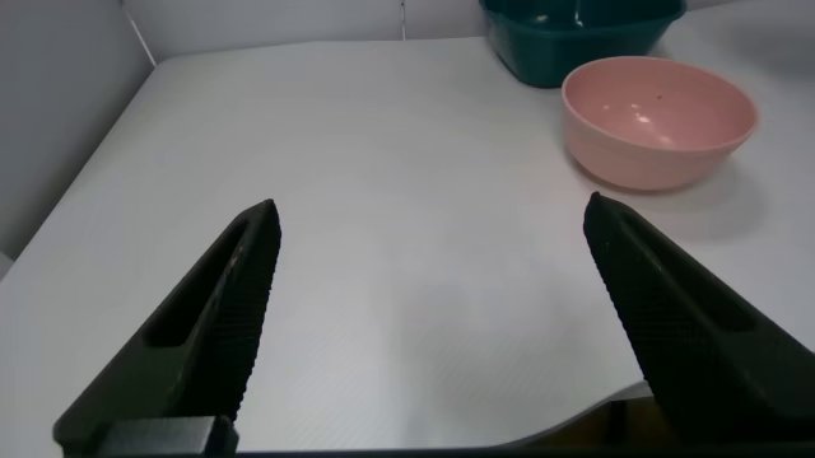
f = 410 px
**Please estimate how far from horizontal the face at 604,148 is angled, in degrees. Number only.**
76

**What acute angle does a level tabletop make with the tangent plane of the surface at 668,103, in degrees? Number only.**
75

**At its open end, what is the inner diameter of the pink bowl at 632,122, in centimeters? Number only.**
13.2

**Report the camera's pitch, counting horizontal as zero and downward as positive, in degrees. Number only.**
47

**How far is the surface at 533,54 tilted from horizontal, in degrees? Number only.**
67

